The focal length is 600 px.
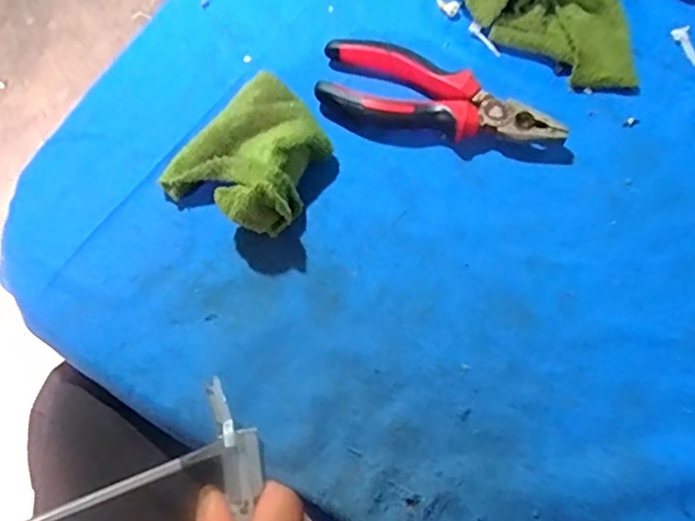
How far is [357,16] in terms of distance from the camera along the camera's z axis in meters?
0.431

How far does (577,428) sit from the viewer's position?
12.74 inches

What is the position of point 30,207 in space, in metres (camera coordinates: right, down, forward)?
(-0.200, -0.034, 0.380)

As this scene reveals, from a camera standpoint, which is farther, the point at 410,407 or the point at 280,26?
the point at 280,26

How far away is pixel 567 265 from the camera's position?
0.360 metres

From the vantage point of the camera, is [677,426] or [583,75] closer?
[677,426]

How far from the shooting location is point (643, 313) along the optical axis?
13.59 inches

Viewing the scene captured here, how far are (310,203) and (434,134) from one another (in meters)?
0.093

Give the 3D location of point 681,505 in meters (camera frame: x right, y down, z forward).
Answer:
(0.169, 0.124, 0.306)

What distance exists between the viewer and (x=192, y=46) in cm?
41.8

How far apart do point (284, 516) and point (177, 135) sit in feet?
0.793

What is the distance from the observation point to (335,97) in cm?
38.4

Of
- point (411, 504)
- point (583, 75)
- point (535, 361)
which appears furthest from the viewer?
point (583, 75)

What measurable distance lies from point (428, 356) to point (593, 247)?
0.122m

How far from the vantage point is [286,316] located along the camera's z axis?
0.351 metres

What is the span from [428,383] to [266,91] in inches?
7.79

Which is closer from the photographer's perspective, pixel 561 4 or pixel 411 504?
pixel 411 504

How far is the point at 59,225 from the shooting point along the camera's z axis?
374mm

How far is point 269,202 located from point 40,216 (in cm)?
15.4

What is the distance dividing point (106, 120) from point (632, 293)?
1.136 ft

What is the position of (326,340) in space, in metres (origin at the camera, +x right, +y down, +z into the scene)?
(-0.012, 0.046, 0.347)

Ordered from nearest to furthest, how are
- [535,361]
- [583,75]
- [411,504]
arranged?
[411,504], [535,361], [583,75]

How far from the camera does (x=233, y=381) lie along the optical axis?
333 mm
